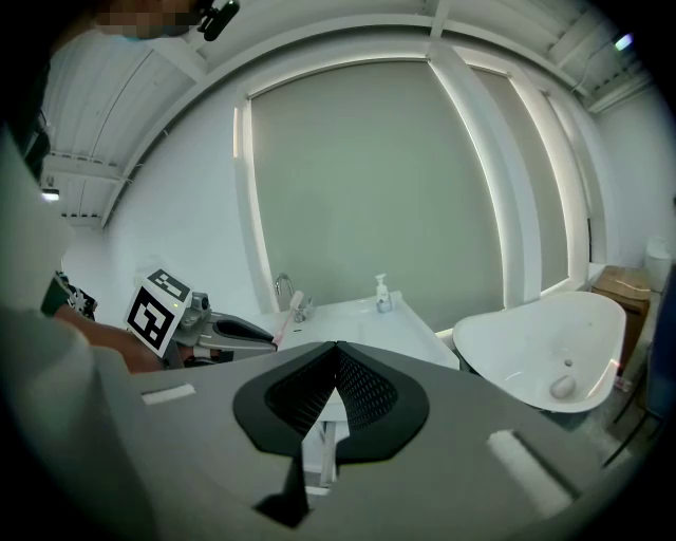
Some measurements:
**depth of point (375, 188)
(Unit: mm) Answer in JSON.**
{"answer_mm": 868}

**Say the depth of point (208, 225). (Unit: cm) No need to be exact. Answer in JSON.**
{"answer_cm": 86}

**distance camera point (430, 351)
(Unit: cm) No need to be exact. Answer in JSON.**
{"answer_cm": 35}

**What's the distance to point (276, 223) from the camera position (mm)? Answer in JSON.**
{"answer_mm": 962}

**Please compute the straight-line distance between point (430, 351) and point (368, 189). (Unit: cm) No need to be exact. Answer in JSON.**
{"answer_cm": 85}

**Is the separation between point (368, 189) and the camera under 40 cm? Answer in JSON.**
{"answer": false}

